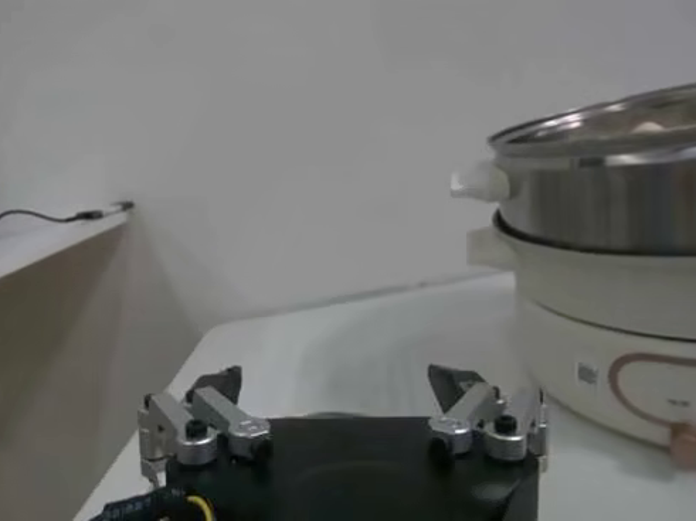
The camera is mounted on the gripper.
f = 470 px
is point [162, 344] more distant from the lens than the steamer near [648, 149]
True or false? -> True.
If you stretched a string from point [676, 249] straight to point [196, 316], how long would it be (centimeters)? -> 65.1 centimeters.
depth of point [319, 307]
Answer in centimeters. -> 72.9 centimeters.
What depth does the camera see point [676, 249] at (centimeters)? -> 27.9 centimeters.
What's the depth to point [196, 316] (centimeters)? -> 75.0 centimeters.
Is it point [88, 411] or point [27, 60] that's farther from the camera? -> Point [88, 411].
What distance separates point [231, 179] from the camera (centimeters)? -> 68.3 centimeters.
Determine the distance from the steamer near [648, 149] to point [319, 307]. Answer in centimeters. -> 52.3 centimeters.
